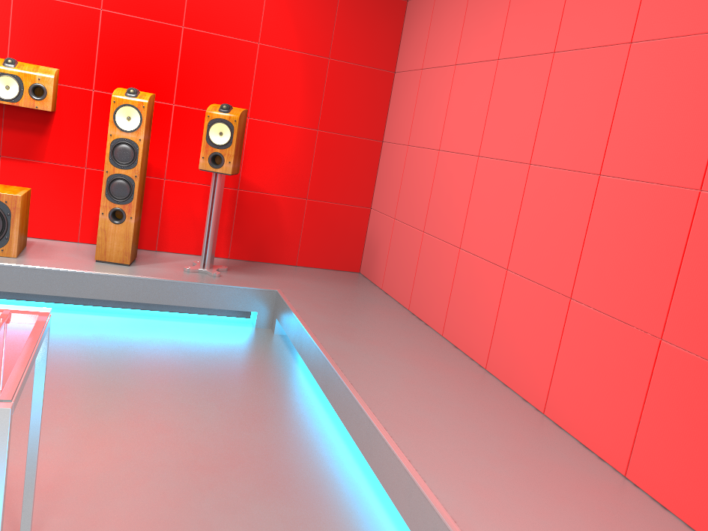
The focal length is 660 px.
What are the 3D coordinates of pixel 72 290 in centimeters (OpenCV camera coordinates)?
(-158, 14, 372)

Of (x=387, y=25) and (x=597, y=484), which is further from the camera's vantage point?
(x=387, y=25)

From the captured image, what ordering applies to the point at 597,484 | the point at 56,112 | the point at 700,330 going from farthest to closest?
the point at 56,112 → the point at 597,484 → the point at 700,330

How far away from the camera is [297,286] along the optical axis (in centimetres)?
427

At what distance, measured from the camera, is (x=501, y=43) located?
3.40m

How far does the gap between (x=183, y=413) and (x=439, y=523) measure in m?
1.31

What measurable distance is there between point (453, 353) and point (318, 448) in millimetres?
1029

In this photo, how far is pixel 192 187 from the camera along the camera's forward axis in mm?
4564

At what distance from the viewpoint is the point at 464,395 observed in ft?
9.27

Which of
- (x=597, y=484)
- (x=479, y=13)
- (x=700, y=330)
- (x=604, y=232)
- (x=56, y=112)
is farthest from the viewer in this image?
(x=56, y=112)

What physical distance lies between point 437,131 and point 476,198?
28.4 inches

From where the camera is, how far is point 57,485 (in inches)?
82.9

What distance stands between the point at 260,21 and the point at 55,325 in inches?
93.0

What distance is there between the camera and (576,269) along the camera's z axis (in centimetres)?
265

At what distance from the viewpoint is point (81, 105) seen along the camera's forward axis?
4242 millimetres

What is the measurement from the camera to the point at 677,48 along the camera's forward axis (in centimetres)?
226

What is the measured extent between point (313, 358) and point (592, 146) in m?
1.56

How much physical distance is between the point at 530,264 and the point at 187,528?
1.79 meters

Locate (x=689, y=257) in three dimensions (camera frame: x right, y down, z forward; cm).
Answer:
(107, -3, 212)

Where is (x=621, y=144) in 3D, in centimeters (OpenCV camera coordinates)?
(100, -45, 248)

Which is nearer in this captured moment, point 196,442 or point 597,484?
point 597,484

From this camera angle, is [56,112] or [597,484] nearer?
[597,484]

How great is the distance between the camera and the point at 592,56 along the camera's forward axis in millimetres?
2694
